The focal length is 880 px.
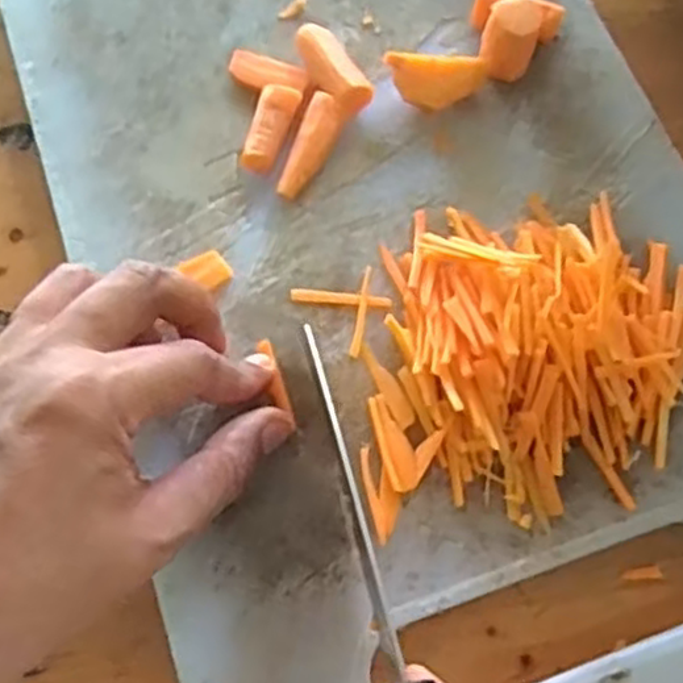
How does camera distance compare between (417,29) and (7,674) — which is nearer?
(7,674)

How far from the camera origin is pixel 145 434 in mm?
318

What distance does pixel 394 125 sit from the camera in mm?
373

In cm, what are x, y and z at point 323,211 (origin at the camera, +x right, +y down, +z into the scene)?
(-0.7, -5.3, 35.8)

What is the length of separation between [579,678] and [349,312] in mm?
155

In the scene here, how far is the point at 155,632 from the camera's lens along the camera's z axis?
29.8cm

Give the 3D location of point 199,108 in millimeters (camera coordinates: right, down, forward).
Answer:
(-61, -99, 380)

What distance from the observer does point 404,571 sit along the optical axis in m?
0.300

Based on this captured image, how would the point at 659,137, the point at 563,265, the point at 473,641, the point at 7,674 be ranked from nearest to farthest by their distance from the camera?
the point at 7,674 < the point at 473,641 < the point at 563,265 < the point at 659,137

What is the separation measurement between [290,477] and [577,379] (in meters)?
0.109

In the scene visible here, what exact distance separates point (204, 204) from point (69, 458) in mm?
146

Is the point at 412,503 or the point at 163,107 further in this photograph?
the point at 163,107

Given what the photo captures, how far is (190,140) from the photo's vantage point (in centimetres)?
37.3

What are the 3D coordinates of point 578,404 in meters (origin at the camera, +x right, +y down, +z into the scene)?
(0.086, 0.023, 0.314)

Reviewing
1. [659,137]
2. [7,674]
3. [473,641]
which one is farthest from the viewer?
[659,137]

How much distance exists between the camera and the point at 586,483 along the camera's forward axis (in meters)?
0.311

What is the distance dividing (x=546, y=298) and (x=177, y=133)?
0.171 metres

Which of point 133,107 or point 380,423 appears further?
point 133,107

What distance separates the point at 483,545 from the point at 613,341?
0.088 meters

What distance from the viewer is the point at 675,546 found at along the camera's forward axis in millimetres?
309

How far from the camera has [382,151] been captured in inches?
14.53

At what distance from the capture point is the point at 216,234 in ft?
1.164

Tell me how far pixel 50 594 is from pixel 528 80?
0.280 metres
